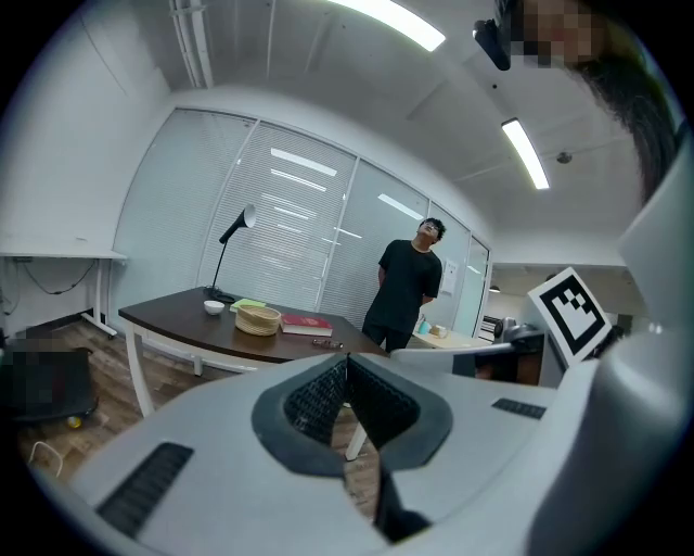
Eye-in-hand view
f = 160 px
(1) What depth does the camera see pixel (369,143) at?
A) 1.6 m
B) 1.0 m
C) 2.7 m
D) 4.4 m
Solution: A
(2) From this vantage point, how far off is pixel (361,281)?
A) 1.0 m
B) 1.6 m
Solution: B
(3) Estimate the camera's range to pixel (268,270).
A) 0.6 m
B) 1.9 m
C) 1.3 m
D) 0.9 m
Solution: C
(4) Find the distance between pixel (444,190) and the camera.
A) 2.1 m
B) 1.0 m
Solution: A
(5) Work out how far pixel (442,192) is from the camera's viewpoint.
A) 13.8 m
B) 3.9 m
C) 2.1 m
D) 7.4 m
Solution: C
